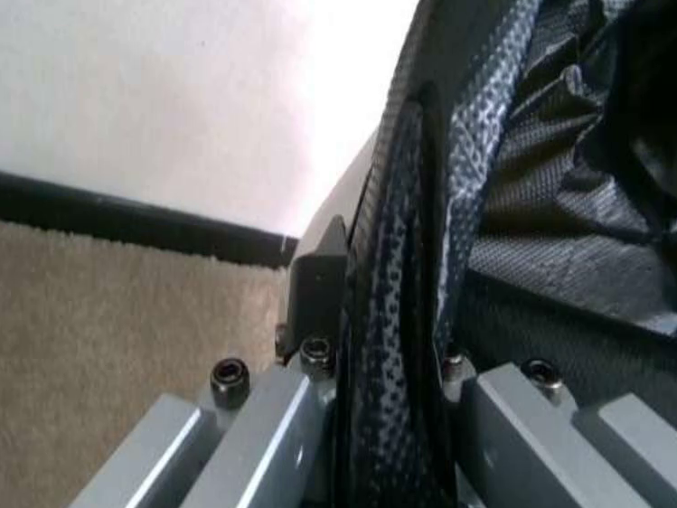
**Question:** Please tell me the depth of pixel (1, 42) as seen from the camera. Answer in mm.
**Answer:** Maybe 315mm.

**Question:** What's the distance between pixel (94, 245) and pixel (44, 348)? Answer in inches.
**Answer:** Roughly 4.0in in a straight line.

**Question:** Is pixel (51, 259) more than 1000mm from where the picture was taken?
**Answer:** No.

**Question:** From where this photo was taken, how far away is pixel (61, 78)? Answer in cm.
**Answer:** It's roughly 34.8cm from the lens.

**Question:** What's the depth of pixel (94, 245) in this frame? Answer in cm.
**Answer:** 48.0cm or so.

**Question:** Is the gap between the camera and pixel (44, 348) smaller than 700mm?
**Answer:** Yes.

